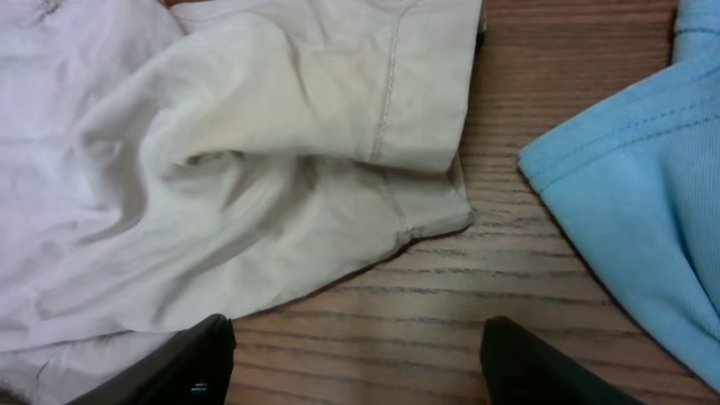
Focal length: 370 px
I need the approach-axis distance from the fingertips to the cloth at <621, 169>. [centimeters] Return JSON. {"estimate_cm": 6.0}
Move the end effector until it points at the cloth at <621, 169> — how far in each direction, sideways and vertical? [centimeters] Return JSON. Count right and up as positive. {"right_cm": 10.1, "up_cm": 2.5}
